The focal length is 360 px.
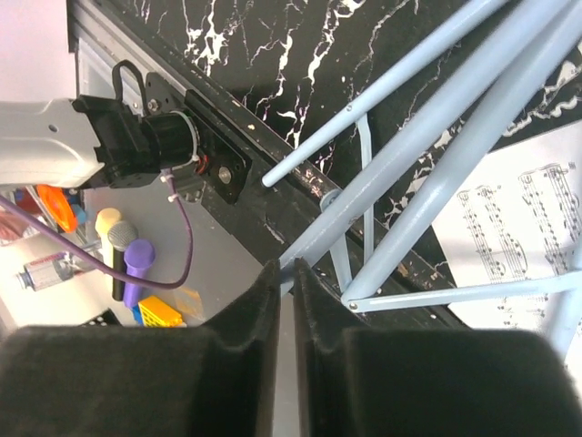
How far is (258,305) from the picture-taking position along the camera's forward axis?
0.308 ft

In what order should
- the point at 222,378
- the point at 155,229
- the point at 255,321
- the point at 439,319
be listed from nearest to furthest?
1. the point at 222,378
2. the point at 255,321
3. the point at 439,319
4. the point at 155,229

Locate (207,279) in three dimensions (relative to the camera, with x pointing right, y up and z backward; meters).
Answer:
(-0.125, -0.086, -0.532)

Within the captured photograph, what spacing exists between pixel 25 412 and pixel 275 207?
14.27 inches

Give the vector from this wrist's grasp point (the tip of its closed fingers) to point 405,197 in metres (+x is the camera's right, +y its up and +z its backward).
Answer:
(0.093, 0.040, -0.138)

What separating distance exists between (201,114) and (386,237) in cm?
28.6

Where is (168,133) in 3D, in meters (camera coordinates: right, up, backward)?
(-0.134, 0.097, -0.389)

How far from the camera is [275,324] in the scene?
8.1 centimetres

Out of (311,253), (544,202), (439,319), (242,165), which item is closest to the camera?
(311,253)

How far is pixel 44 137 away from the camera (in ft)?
0.904

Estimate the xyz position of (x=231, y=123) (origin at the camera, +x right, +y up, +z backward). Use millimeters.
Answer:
(-66, 109, -395)

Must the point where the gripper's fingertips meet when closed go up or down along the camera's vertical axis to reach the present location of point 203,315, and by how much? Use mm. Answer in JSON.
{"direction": "down", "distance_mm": 131}

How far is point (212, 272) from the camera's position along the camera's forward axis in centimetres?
51.8

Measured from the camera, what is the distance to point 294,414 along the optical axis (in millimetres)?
498

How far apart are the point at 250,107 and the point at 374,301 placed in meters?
0.225

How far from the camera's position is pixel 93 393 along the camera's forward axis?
0.030 m

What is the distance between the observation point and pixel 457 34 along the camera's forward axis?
216 millimetres

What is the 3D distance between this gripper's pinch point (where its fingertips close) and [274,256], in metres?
0.267

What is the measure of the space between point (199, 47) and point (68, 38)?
324 millimetres

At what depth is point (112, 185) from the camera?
348 millimetres

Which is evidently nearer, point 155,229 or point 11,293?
point 155,229

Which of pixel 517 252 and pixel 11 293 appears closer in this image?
pixel 517 252

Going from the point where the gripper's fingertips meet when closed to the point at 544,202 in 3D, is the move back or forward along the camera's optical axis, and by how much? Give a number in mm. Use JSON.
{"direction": "forward", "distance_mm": 74}

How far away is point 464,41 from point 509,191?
101 millimetres

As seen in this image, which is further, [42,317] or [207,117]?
[42,317]

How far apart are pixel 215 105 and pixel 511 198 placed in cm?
30.5

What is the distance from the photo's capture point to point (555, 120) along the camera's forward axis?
8.13 inches
